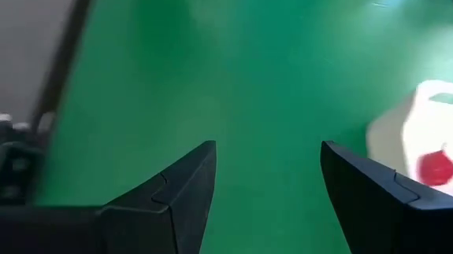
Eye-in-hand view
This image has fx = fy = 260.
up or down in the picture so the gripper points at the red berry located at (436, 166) Down.
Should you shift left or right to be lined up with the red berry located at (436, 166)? Right.
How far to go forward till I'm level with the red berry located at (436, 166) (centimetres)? ~13.5 cm.
